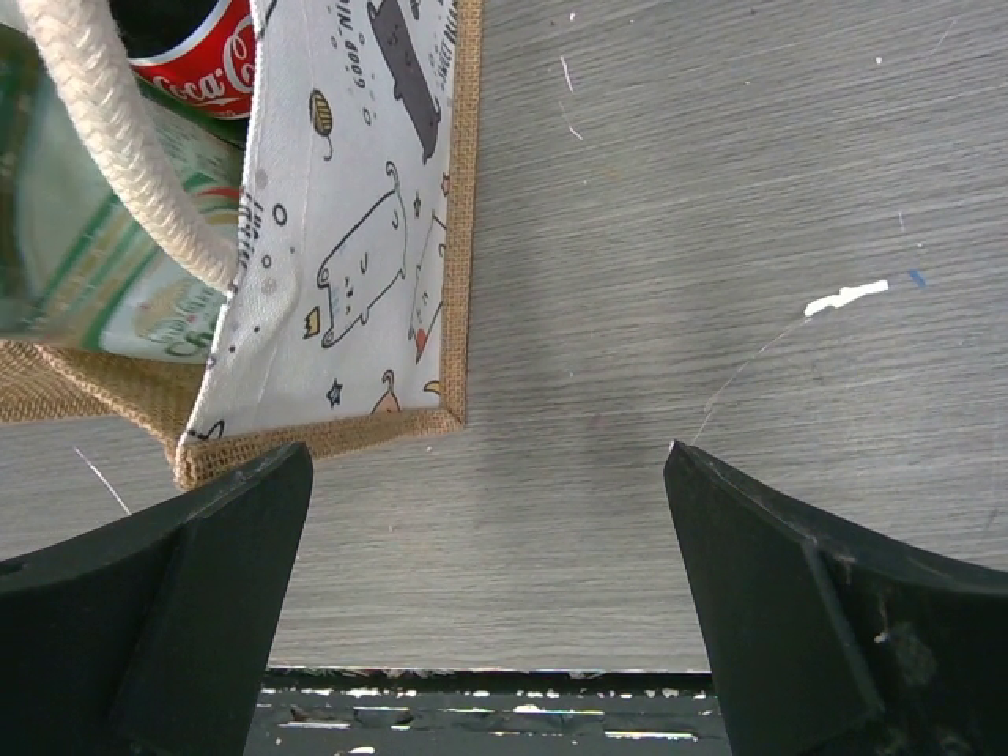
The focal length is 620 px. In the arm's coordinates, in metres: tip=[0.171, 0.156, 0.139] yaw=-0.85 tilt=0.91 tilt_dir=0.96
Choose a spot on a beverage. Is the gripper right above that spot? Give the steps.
Beverage: at (85, 263)
Going straight down, the gripper lands at: (579, 424)
Gap right in the image ≈ -0.079 m
Gap up in the image ≈ 0.045 m
Image right, in the arm's axes = (cos(yaw), sin(yaw)) = (cos(-0.85), sin(-0.85)) = (0.660, -0.751)
Image up, in the arm's axes = (-sin(yaw), cos(yaw)) = (0.751, 0.660)
Move = gap right * image right + gap up * image up = -0.079 * (0.660, -0.751) + 0.045 * (0.751, 0.660) = (-0.018, 0.089) m
Target = tip + move = (0.171, 0.156) + (-0.018, 0.089) = (0.153, 0.245) m
Distance to move = sqrt((-0.018)^2 + 0.089^2) = 0.091 m
Lined up (within 0.02 m)? 0.091 >= 0.02, so no
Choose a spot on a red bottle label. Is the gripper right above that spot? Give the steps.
Red bottle label: at (208, 71)
Going straight down, the gripper lands at: (579, 424)
Gap right in the image ≈ -0.075 m
Gap up in the image ≈ 0.102 m
Image right, in the arm's axes = (cos(yaw), sin(yaw)) = (cos(-0.85), sin(-0.85)) = (0.660, -0.751)
Image up, in the arm's axes = (-sin(yaw), cos(yaw)) = (0.751, 0.660)
Move = gap right * image right + gap up * image up = -0.075 * (0.660, -0.751) + 0.102 * (0.751, 0.660) = (0.027, 0.124) m
Target = tip + move = (0.171, 0.156) + (0.027, 0.124) = (0.198, 0.280) m
Distance to move = sqrt(0.027^2 + 0.124^2) = 0.127 m
Lined up (within 0.02 m)? 0.127 >= 0.02, so no
